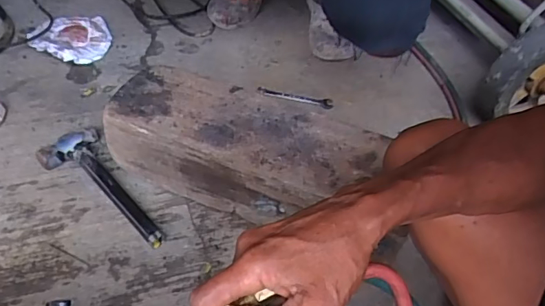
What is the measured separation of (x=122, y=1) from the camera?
1245 mm

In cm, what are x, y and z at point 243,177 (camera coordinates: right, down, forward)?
(-4.4, 3.7, 72.1)

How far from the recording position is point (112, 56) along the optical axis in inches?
43.07

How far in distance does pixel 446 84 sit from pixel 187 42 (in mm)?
616

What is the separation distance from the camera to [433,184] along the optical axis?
375 millimetres

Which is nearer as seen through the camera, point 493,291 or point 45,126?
point 493,291

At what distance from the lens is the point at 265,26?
124.9 cm

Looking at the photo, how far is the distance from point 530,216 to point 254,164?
37.2 cm

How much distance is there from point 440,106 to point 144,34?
2.333 feet

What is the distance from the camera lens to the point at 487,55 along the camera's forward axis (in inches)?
48.61

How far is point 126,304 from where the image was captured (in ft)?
2.325

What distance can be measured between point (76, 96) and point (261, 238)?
2.540 ft

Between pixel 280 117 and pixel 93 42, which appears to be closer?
pixel 280 117

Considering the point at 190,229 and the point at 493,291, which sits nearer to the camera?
the point at 493,291

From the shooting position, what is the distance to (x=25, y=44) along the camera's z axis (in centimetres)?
105.6

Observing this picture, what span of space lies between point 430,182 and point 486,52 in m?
1.008

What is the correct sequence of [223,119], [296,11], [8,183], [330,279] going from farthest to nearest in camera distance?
[296,11] → [8,183] → [223,119] → [330,279]

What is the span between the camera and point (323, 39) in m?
1.156

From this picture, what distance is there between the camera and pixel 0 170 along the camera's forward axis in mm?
852

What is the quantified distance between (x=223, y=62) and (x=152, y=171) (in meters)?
0.396

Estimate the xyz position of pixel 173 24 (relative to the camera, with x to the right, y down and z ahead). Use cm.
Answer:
(-24.5, -31.8, 119.5)

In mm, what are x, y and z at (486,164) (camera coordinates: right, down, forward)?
(174, 9, 394)

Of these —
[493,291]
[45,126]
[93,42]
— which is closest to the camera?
[493,291]
